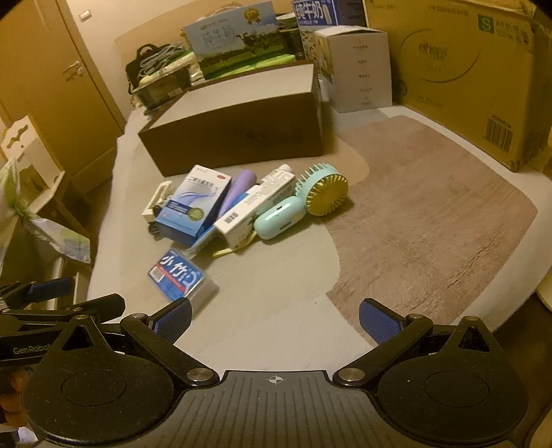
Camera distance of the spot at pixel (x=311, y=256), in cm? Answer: 30.1
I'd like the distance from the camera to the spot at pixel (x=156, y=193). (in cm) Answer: 43.0
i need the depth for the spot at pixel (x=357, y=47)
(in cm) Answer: 39.0
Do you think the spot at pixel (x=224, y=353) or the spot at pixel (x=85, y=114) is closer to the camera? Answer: spot at pixel (x=224, y=353)
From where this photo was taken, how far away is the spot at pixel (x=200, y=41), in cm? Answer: 56.8
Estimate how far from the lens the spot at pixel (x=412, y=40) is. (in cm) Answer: 33.8
